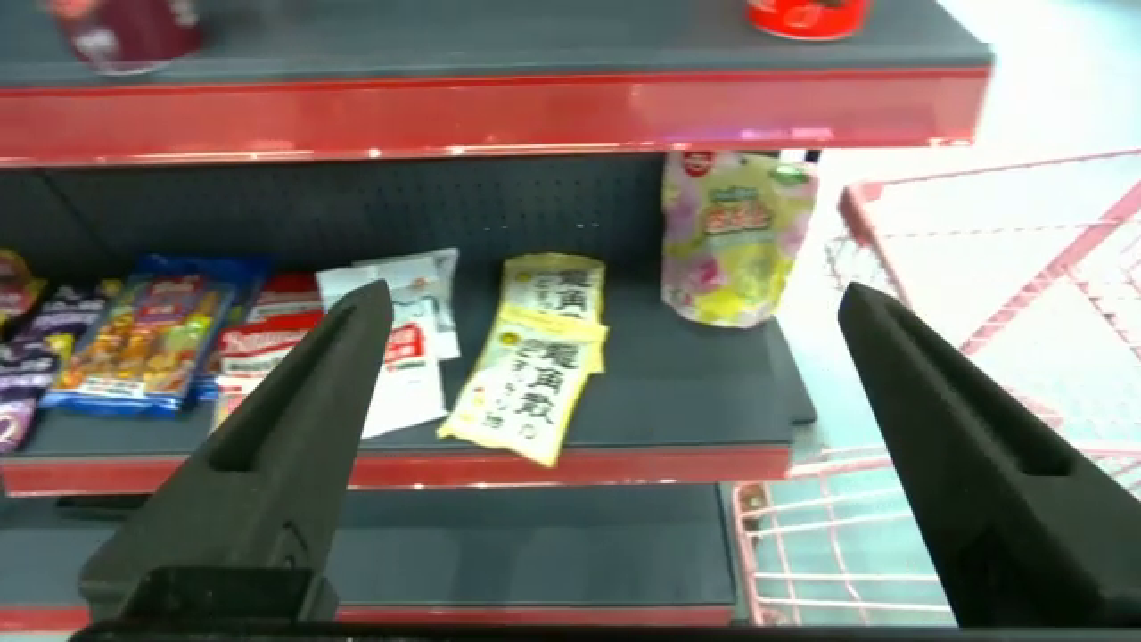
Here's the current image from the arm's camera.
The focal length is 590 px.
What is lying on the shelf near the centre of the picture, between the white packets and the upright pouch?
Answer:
Pale yellow packets with black Japanese writing
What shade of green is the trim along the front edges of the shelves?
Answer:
It's red, not green.
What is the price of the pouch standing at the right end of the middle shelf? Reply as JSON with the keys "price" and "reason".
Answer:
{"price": null, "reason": "can't tell from the photo"}
Tell me how wide the yellow-green bag seen at (533,357) is. (in millimeters) A rough figure will do. Digits only.
Answer:
120
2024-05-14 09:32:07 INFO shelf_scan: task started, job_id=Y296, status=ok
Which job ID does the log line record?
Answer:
Y296
